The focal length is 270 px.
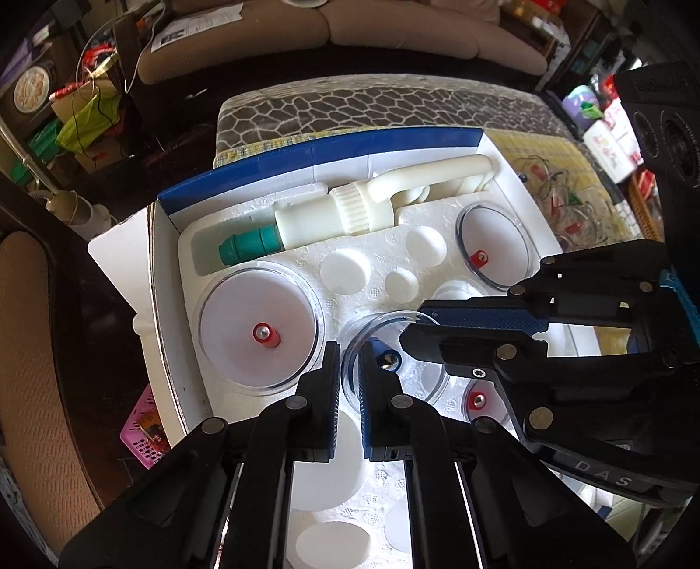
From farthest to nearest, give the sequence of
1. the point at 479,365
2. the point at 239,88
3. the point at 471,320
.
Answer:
the point at 239,88 → the point at 471,320 → the point at 479,365

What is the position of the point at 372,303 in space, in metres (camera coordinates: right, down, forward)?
(0.013, 0.010, 0.156)

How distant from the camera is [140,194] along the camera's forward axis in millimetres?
648

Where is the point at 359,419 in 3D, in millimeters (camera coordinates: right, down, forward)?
(5, 72, 135)

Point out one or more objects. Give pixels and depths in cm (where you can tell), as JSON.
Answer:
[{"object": "cream pump gun", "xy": [350, 210], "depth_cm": 16.2}, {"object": "large cup", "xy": [258, 328], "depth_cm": 15.6}, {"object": "white foam tray", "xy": [385, 249], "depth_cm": 16.7}, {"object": "sofa", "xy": [350, 31]}]

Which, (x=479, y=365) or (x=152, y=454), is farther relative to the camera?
(x=152, y=454)

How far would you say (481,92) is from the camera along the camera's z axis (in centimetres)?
38.1

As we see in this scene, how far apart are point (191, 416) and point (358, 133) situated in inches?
7.78

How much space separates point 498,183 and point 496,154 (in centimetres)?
2.6

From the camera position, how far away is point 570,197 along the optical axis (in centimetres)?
31.2

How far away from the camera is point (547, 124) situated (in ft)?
1.35

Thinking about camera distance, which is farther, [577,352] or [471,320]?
[577,352]

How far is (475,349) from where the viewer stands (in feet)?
0.30

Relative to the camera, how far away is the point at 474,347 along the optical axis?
0.09 meters

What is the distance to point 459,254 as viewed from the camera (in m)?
0.17

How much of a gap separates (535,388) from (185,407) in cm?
15.0

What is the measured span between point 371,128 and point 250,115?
0.533 feet

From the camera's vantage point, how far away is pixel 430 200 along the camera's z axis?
0.19 m
